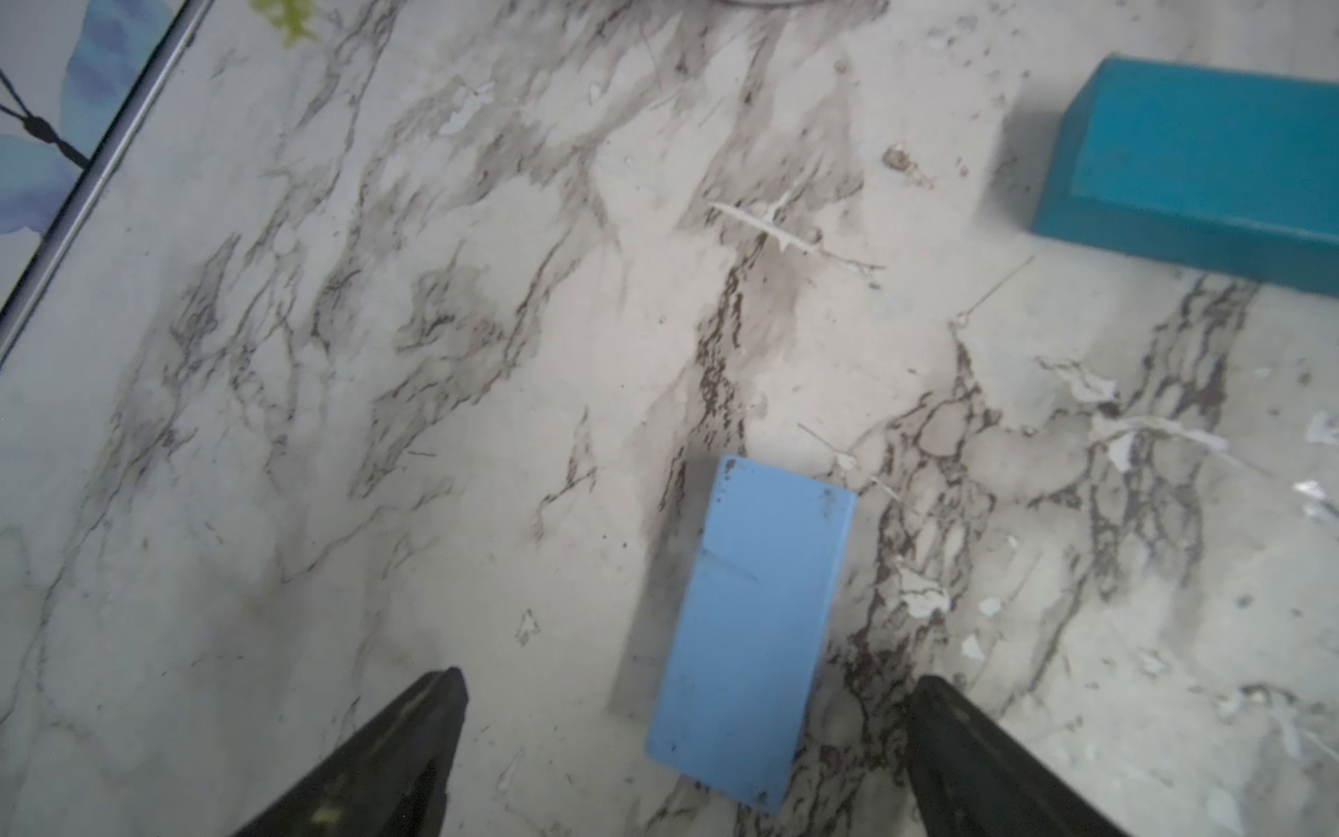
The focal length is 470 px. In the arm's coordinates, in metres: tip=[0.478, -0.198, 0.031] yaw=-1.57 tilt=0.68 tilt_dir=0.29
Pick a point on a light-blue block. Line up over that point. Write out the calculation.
Light-blue block: at (757, 608)
Going straight down, the gripper lands at: (678, 689)
Gap right in the picture: about 0.017 m
Gap up in the picture: about 0.015 m
Picture right, in the arm's axes = (cos(yaw), sin(yaw)) = (cos(-1.57), sin(-1.57)) = (0.001, -1.000)
Picture up, in the arm's axes = (-sin(yaw), cos(yaw)) = (1.000, 0.001)
Move = gap right * picture right + gap up * picture up = 0.017 * (0.001, -1.000) + 0.015 * (1.000, 0.001) = (0.015, -0.017) m
Target = tip + move = (0.478, -0.198) + (0.015, -0.017) = (0.493, -0.215) m
Length of the move = sqrt(0.015^2 + (-0.017)^2) = 0.023 m
Lined up before the move (within 0.02 m)? 0.023 >= 0.02, so no
